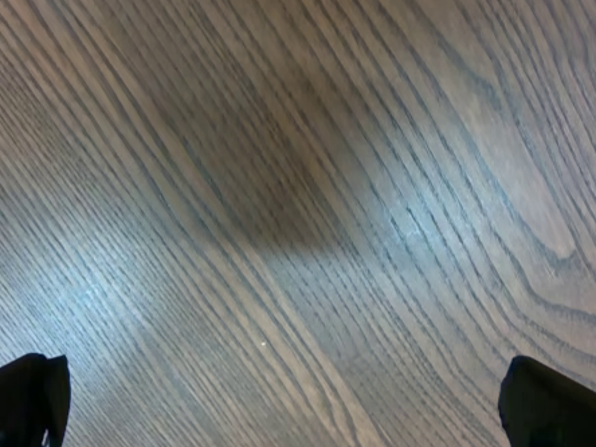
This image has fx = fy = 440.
Between point (408, 381) and point (559, 85), the more distant from the lens is point (408, 381).
Point (133, 418) and point (373, 73) differ in depth, and the closer of them is point (373, 73).
Between point (516, 384) and point (173, 325), the one that lies farther from the camera is point (173, 325).
From the viewpoint of this photo, point (351, 106) is 18.9 cm away.
A string stretched from point (408, 381) to point (373, 73) would measure 15.0 cm.
distance from point (559, 85) to point (133, 418) is roughly 25.8 cm
